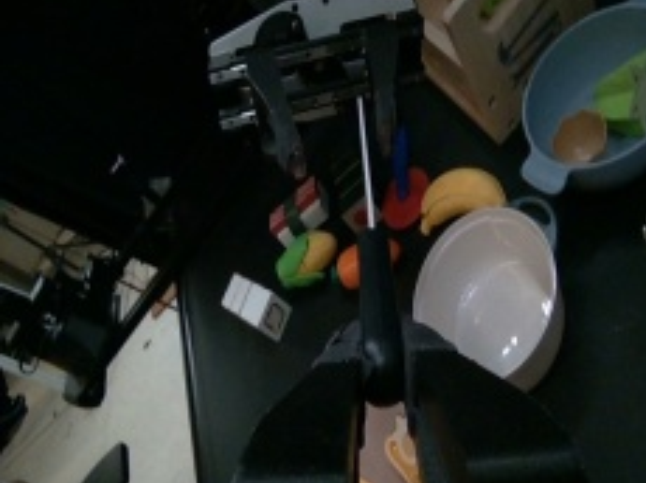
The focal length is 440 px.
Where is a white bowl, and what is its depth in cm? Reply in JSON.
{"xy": [487, 285], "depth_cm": 41.2}
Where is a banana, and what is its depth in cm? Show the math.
Position in the image: (462, 189)
Edges: (422, 209), (495, 179)
Apparent size = sqrt((495 - 422)**2 + (209 - 179)**2) = 79 px
True size ~ 7.8 cm
Depth = focal length * true size / apparent size = 440 * 7.8 / 79 = 43.4 cm
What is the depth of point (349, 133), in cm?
63.1
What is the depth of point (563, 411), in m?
0.342
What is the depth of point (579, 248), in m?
0.380
